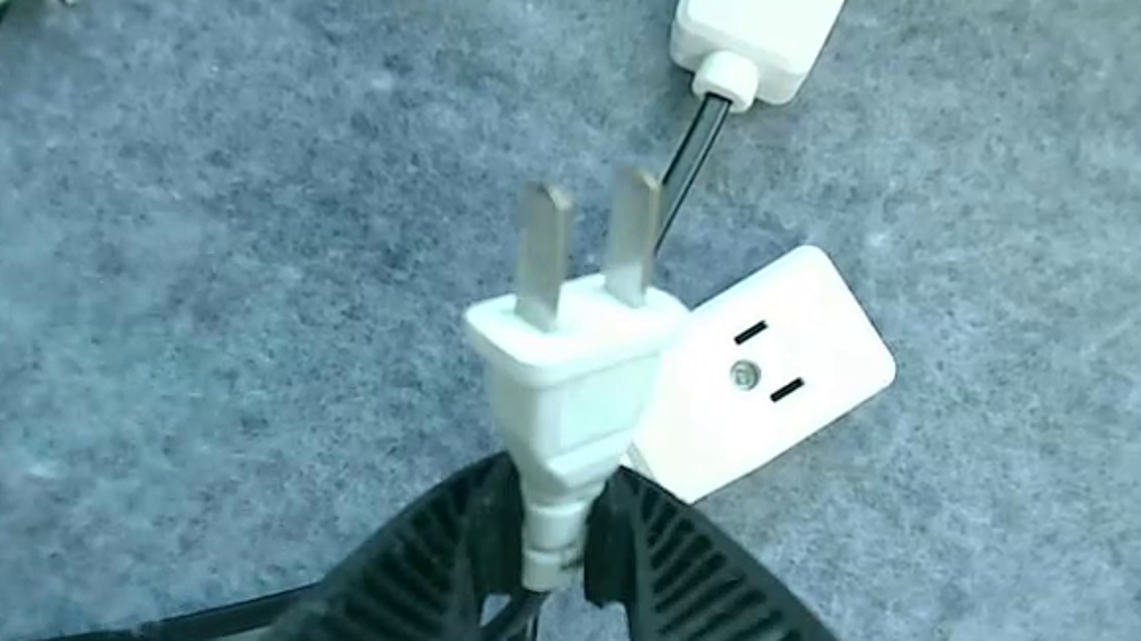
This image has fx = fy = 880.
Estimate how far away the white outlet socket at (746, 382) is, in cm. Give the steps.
Actual size ≈ 2.9 cm
Edge pixels: (699, 306), (787, 449)
Size in pixels = √((787 − 699)² + (449 − 306)²) = 168 px
Depth = focal length × actual size / size in pixels = 880 × 2.9 / 168 = 15.2 cm
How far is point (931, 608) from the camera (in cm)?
16.8
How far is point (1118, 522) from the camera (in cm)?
17.3
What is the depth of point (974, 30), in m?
0.18
